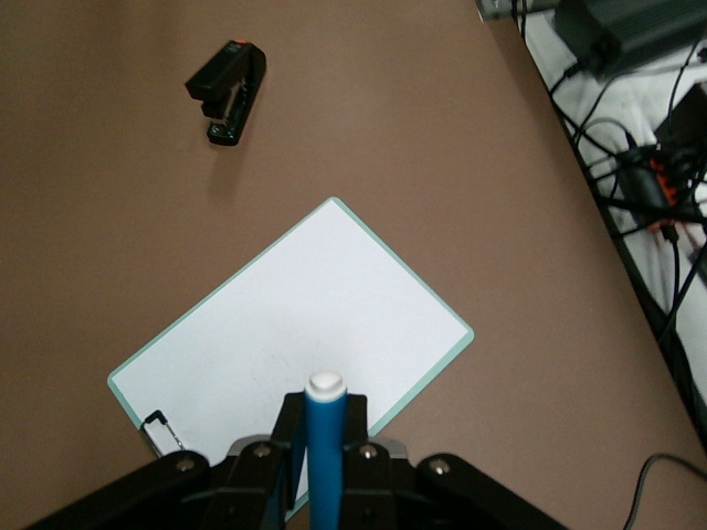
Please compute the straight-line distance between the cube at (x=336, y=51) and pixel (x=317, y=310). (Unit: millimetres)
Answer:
no cube in view
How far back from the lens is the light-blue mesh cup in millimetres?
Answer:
not found
